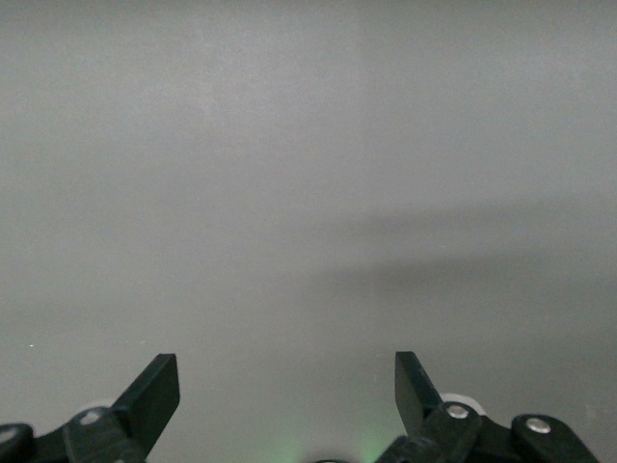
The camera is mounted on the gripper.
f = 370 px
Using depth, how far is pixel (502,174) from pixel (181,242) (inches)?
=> I'd say 19.0 in.
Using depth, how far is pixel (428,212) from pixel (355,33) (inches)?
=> I'd say 10.5 in.
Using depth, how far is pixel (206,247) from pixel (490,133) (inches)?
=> I'd say 17.4 in.
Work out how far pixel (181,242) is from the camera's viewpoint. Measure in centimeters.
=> The camera is 56.8 cm from pixel (181,242).
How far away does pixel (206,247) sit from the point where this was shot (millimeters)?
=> Looks like 569 mm.
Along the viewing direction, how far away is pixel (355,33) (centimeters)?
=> It's 49.0 cm away.
